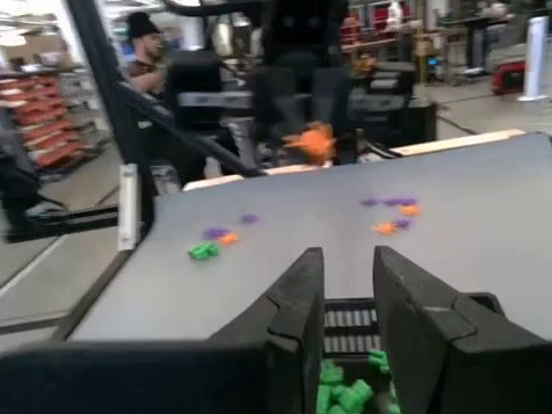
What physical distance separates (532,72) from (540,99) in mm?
366

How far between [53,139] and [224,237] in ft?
14.159

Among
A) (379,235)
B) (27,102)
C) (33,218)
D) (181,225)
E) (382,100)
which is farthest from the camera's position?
(27,102)

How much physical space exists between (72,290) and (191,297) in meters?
2.152

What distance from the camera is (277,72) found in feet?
0.833

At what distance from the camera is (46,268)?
2.629 m

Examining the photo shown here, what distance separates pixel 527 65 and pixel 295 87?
4.957m

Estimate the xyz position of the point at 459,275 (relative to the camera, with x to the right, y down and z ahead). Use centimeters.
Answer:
(19.3, 7.2, 37.9)

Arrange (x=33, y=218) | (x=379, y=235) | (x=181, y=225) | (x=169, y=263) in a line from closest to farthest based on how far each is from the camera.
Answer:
(x=379, y=235) → (x=169, y=263) → (x=181, y=225) → (x=33, y=218)

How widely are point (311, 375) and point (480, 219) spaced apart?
475 millimetres

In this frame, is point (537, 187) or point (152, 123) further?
point (152, 123)

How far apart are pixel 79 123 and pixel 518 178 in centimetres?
490.4

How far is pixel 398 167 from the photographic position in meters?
0.697

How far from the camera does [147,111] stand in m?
0.630

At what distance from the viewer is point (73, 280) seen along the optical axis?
2.385m

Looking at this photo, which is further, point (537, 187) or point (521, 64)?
point (521, 64)

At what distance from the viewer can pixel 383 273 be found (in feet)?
0.301

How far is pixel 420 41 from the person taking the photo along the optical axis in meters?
4.642

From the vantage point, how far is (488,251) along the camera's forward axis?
0.405 metres

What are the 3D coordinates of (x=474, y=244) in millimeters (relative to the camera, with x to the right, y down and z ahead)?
(236, 44, 425)

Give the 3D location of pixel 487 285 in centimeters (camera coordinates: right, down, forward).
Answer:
(21.0, 7.8, 35.5)

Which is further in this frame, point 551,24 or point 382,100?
point 551,24

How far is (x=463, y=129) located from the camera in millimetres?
3413
